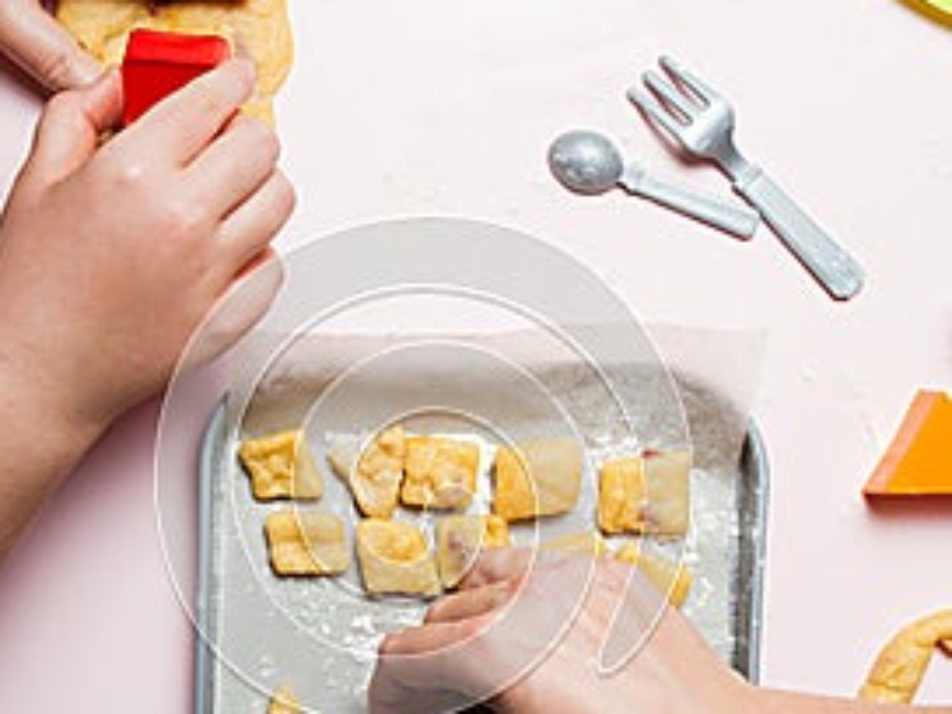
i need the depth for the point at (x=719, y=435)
Roughly 132cm.
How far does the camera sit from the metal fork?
Roughly 134cm.
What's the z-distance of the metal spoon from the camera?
Roughly 133cm.
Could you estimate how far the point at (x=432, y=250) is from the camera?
Roughly 133cm.
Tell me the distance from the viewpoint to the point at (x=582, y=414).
Roughly 131cm.
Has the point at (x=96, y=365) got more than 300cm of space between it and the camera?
No.
